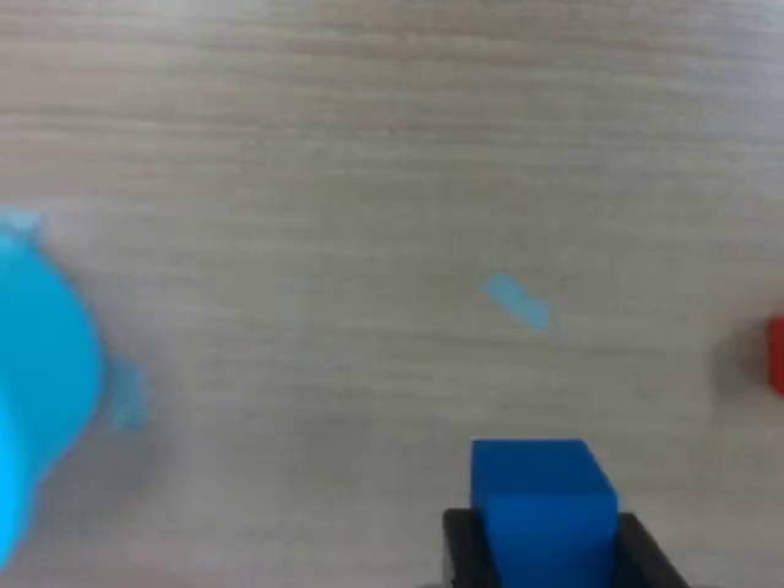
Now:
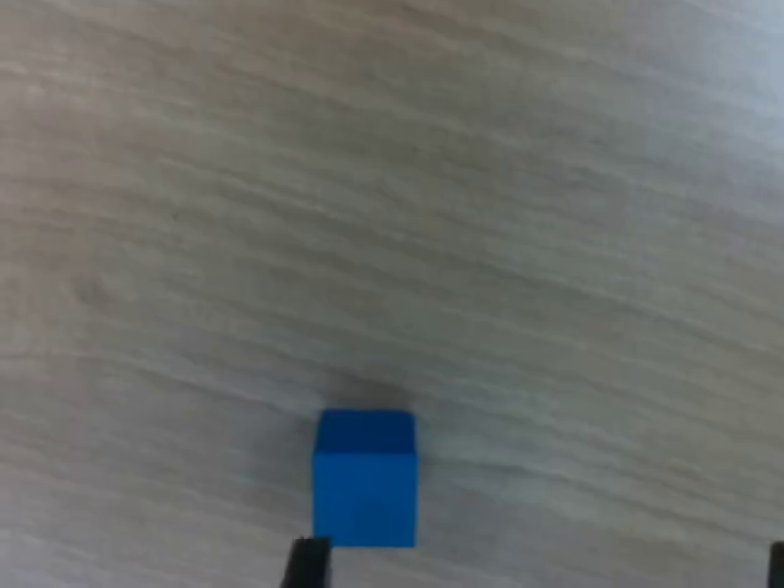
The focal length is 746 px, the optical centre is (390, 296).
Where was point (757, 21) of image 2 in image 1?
out of view
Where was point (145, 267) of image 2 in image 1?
out of view
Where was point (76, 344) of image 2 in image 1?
out of view
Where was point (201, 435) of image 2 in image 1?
out of view
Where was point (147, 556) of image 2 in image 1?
out of view
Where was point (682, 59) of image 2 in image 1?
out of view
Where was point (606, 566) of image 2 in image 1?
out of view
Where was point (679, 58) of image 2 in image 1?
out of view
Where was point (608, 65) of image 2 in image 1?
out of view
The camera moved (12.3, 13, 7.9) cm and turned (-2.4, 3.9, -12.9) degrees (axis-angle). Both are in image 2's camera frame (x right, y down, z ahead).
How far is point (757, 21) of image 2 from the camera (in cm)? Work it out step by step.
Match in image 1: out of view, so can't triangulate
Depth ≈ 17.6 cm
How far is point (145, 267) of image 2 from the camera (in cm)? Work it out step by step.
Match in image 1: out of view, so can't triangulate
Depth ≈ 19.0 cm
